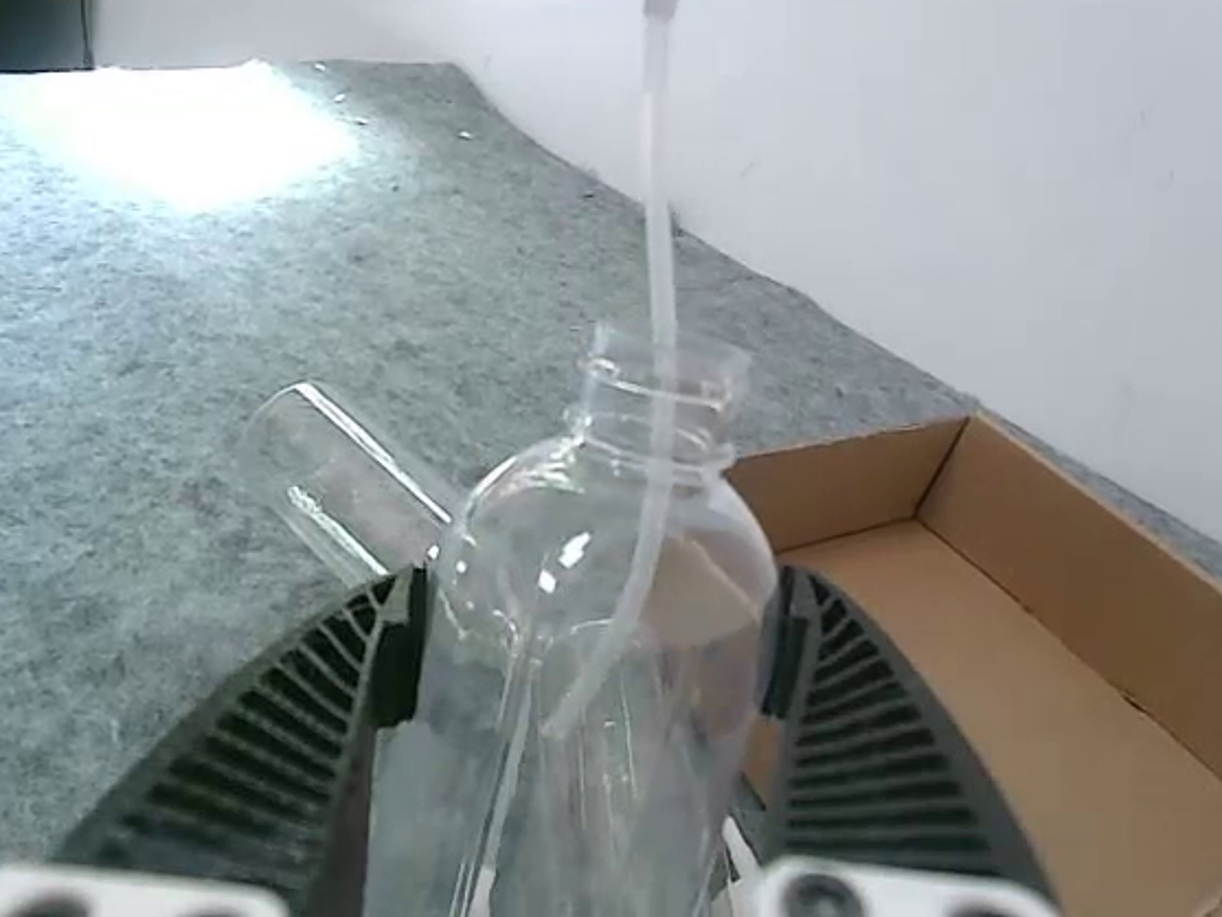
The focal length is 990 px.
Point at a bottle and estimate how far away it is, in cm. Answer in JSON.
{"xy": [514, 812], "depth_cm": 12.2}
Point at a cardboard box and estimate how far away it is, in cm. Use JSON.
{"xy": [1078, 652], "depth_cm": 34.5}
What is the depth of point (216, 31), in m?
1.022
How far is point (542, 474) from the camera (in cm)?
12.8
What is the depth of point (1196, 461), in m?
0.440
